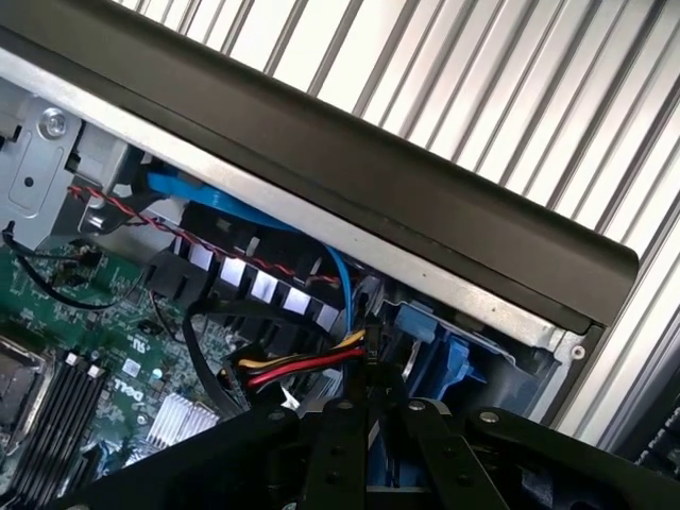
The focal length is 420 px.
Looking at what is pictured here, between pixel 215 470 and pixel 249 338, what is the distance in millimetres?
165

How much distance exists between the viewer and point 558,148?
31.4 centimetres

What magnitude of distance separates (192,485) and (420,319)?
0.112 metres

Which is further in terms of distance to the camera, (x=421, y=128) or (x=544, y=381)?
(x=421, y=128)

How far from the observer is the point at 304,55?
0.331m

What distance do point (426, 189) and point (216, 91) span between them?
3.49 inches

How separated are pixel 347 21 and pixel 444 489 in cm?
34.0

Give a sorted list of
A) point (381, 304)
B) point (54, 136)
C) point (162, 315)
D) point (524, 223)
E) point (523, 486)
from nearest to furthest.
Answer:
point (523, 486), point (524, 223), point (381, 304), point (54, 136), point (162, 315)

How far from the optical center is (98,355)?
0.332m

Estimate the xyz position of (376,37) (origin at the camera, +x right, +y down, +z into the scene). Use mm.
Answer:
(29, -173, 324)

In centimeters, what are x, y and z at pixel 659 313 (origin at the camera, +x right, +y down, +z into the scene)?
(24.2, 4.1, 31.4)

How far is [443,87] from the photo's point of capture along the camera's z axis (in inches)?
12.63

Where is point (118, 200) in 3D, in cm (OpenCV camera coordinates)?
(-9.4, -2.5, 17.6)

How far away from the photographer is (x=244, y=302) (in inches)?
9.55

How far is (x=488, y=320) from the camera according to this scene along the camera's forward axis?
0.154 metres

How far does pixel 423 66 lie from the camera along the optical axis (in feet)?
1.054

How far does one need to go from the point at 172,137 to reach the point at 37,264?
0.836 feet

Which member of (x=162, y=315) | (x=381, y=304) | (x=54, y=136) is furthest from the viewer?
(x=162, y=315)

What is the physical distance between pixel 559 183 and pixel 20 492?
50.5 centimetres

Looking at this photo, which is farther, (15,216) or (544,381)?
(15,216)

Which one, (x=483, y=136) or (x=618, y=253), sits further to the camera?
(x=483, y=136)

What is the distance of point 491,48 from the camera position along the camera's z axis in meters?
0.314

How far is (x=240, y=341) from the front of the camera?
0.324 metres
